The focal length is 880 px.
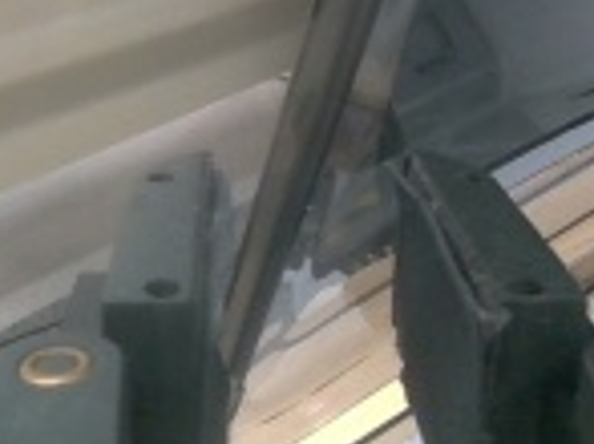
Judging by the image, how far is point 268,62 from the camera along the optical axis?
5.363ft

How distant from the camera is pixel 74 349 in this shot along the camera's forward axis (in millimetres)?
71

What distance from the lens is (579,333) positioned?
7.7 cm

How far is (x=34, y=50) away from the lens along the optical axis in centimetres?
131.8

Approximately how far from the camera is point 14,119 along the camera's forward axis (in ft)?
4.403

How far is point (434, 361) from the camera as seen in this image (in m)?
0.088

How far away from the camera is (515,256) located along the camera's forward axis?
0.083 metres

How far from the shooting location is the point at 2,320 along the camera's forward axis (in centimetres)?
146.3

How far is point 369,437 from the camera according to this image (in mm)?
132
